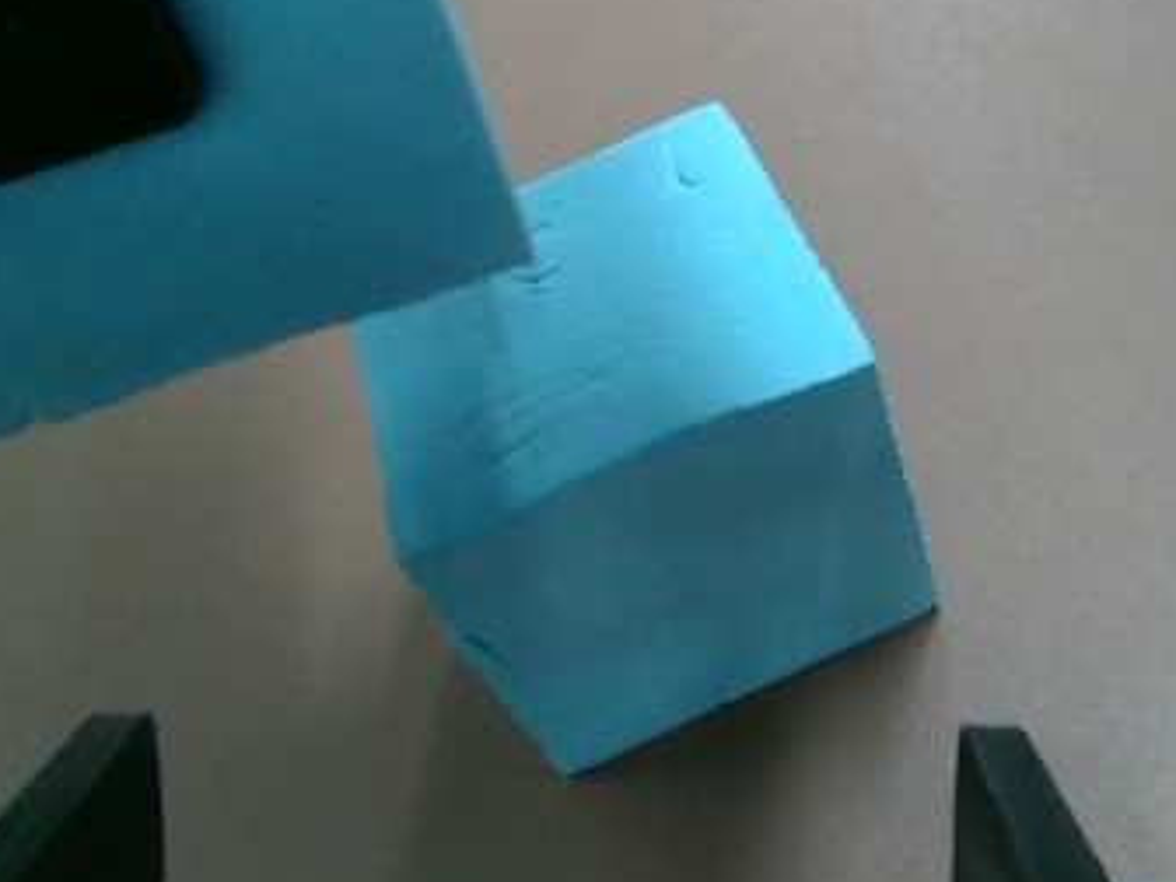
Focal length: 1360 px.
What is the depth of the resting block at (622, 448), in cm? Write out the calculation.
True size ≈ 6.3 cm
Edge pixels: (398, 552), (865, 336)
Size in the image = sqrt((865 - 398)^2 + (552 - 336)^2) = 515 px
Distance from the camera = focal length * true size / size in the image = 1360 * 6.3 / 515 = 16.6 cm
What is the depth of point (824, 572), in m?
0.192
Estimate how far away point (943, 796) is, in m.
0.189
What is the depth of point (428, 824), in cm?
20.7
